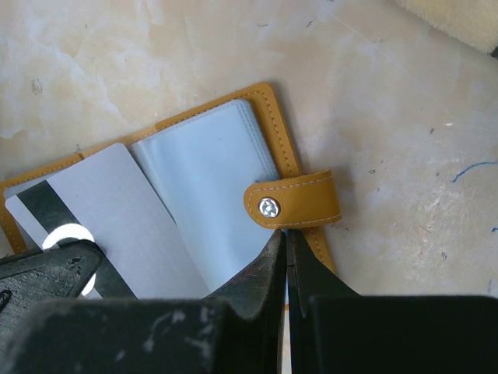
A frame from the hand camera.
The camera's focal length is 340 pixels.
Along the viewing direction, how far away is the shiny metal snap? Answer in a sentence.
=> The photo places the shiny metal snap at a depth of 13.8 cm.
If I wanted my jaws lined up with the shiny metal snap, how far would I slide sideways? Answer in a sentence.
=> Compared with the fingertips, the shiny metal snap sits off to the side by 0.8 cm left.
Relative to my fingertips, how far to the side is the card holder @ (257, 95)? Answer in a sentence.
=> The sideways correction needed to align the end effector with the card holder @ (257, 95) is 1.3 cm left.
